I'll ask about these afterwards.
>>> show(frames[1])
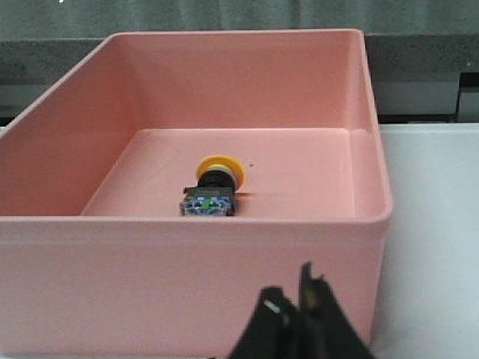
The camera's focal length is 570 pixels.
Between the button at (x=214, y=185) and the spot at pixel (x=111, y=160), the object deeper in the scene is the spot at pixel (x=111, y=160).
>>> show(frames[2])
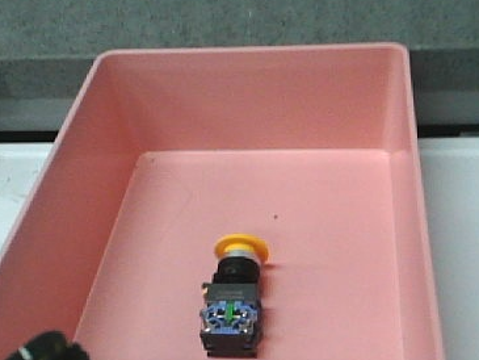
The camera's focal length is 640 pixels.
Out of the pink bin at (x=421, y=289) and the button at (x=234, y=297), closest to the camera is the pink bin.
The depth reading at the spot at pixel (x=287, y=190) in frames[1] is 18.6 inches.
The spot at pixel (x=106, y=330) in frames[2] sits 17.3 inches from the camera.
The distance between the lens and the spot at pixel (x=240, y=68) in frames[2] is 19.7 inches.
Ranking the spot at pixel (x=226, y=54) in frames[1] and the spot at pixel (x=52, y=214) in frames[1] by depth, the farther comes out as the spot at pixel (x=226, y=54) in frames[1].
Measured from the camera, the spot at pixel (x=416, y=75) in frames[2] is 19.8 inches away.
